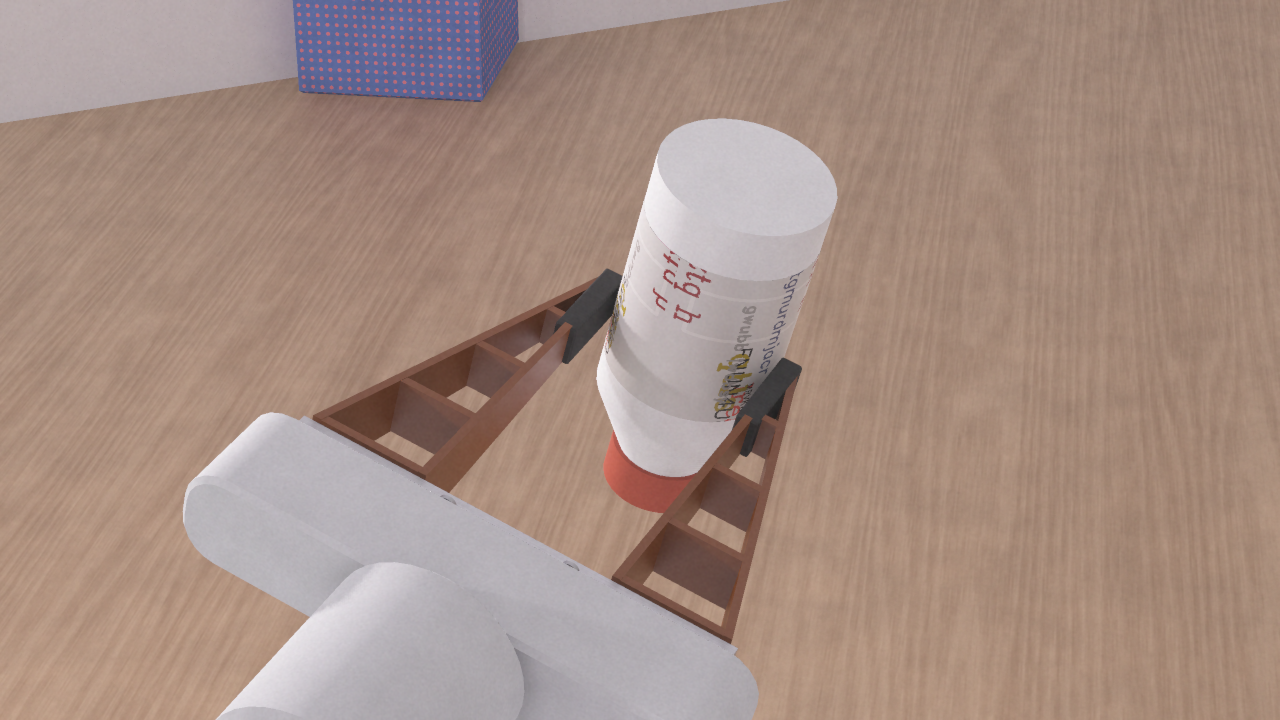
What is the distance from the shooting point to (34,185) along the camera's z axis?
2993mm

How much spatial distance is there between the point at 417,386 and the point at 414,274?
2127 mm

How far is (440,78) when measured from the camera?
3.210m

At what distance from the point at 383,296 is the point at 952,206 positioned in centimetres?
66.1

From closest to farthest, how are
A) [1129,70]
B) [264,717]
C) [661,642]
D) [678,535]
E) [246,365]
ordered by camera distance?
[264,717] → [661,642] → [678,535] → [246,365] → [1129,70]

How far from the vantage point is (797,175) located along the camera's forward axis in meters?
0.672

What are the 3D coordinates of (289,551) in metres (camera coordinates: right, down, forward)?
(-0.082, 0.045, 0.605)

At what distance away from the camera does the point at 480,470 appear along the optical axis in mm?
2382

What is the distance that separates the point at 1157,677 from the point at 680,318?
1.480 m

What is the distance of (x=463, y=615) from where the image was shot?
0.575m

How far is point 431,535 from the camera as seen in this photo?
1.985 feet

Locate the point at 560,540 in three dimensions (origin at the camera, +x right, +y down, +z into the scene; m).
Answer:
(-0.070, 0.158, 2.268)

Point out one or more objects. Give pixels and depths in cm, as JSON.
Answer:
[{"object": "bottle", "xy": [707, 297], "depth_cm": 66.4}]

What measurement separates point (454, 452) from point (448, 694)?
0.295 ft

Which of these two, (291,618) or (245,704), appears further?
(291,618)

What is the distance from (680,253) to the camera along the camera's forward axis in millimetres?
660

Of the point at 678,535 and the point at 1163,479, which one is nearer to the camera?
the point at 678,535

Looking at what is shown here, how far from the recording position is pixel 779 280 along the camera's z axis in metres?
0.663
